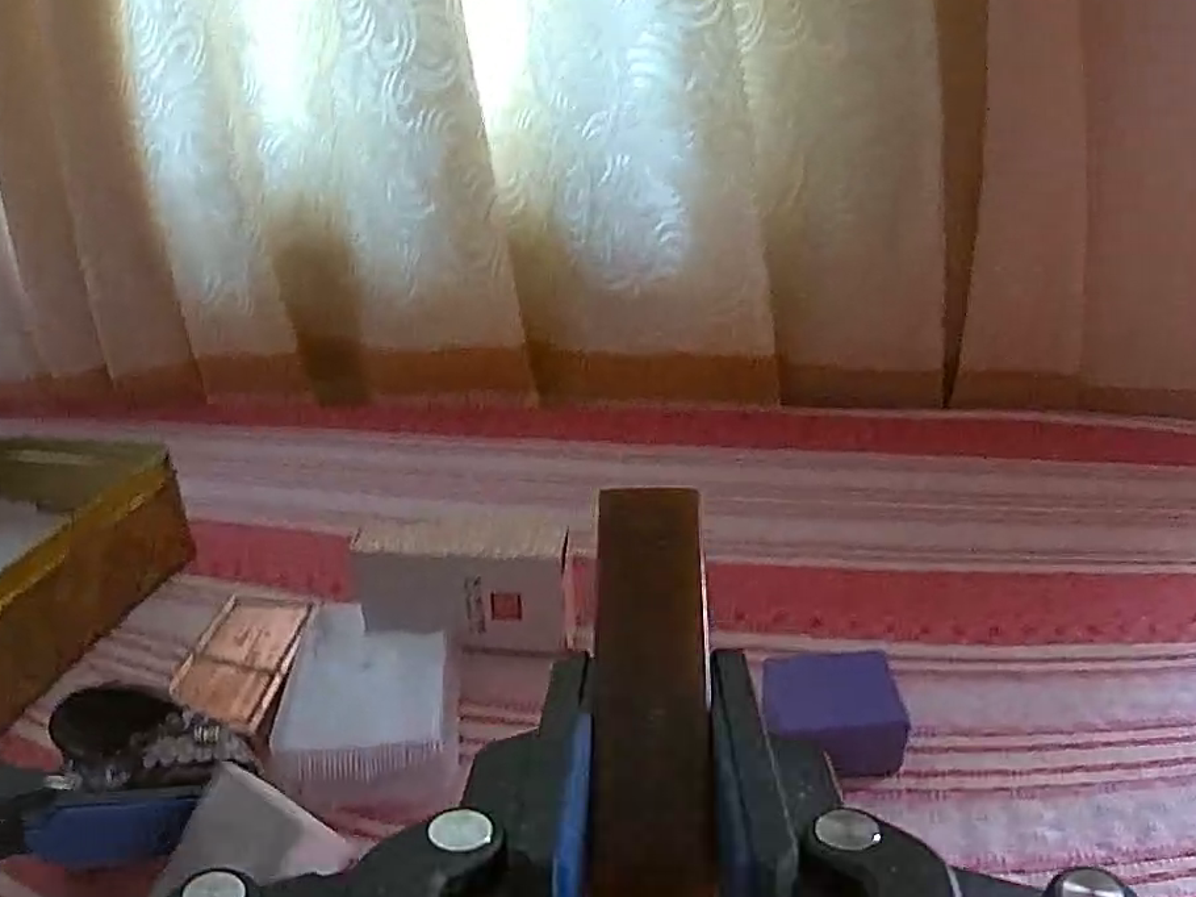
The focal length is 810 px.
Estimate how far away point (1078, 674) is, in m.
0.25
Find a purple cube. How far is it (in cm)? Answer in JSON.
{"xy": [840, 701], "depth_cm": 22.5}
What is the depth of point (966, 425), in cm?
45.7
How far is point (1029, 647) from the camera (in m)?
0.27
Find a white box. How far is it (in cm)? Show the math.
Location: (483, 578)
Endpoints: (459, 645), (464, 515)
Apparent size = √((464 - 459)² + (645 - 515)²) = 130 px
Real size ≈ 4.7 cm
Distance from the camera = focal length × real size / apparent size = 810 × 4.7 / 130 = 29.3 cm
